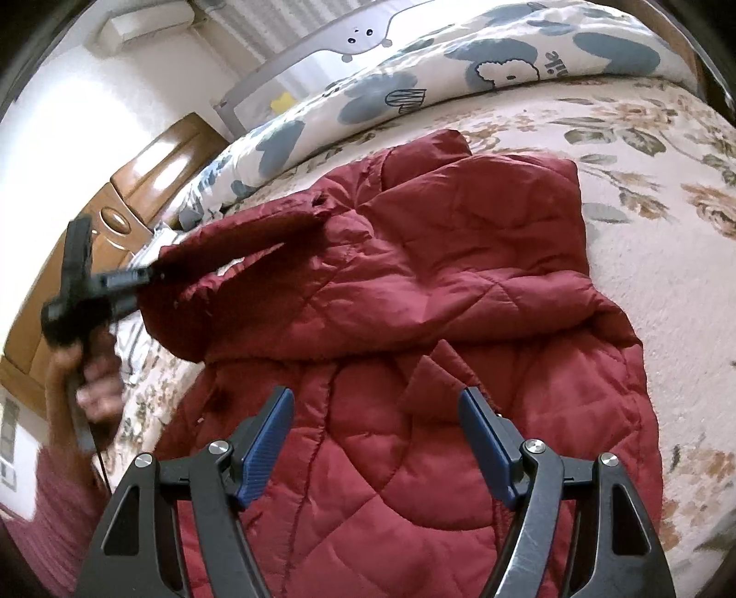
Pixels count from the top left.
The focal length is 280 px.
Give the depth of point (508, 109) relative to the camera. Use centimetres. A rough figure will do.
39
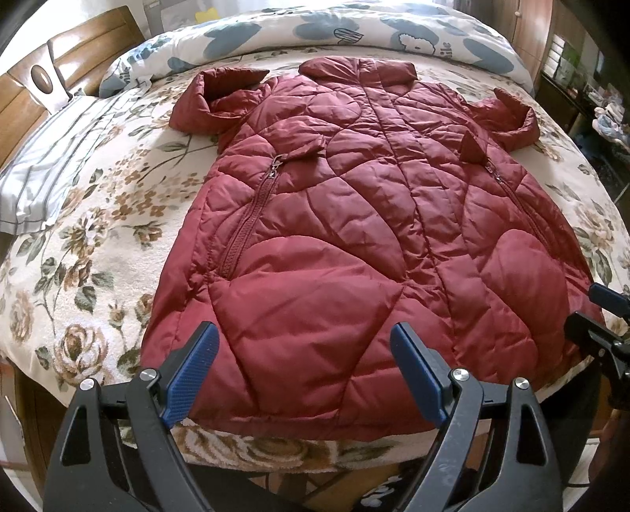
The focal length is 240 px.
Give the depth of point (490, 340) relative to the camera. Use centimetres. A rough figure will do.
14
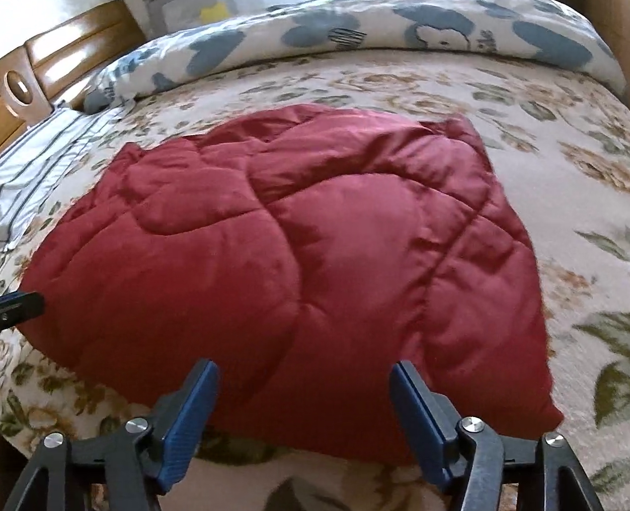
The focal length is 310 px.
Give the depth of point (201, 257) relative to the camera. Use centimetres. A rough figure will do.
17
